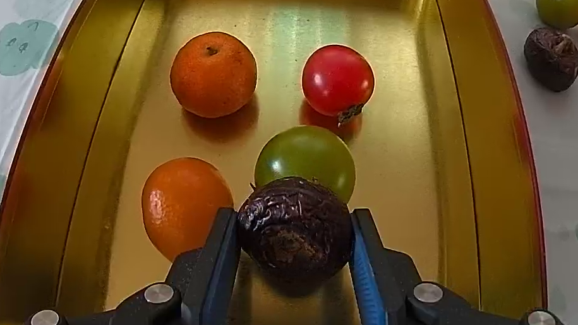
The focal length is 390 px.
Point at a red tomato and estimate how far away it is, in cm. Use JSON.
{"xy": [337, 80], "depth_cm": 15.8}
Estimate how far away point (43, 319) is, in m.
0.063
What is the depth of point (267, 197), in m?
0.113
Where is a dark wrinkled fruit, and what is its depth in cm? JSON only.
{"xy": [551, 52], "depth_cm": 17.9}
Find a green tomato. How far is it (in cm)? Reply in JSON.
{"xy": [305, 151], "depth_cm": 13.5}
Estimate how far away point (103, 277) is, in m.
0.136
